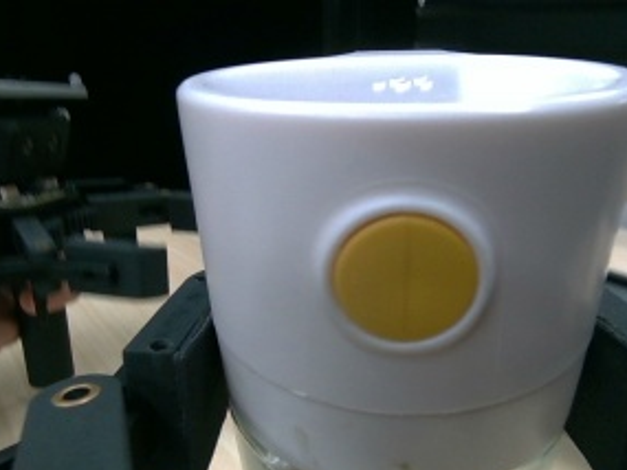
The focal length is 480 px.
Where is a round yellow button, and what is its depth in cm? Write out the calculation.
Position in the image: (403, 273)
Edges: (333, 277), (478, 277)
Apparent size = 478 - 333 = 145 px
Physical size ≈ 1.6 cm
Distance = focal length * physical size / apparent size = 480 * 1.6 / 145 = 5.3 cm
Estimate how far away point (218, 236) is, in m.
0.060
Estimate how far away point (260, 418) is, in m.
0.069
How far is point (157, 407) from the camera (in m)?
0.070
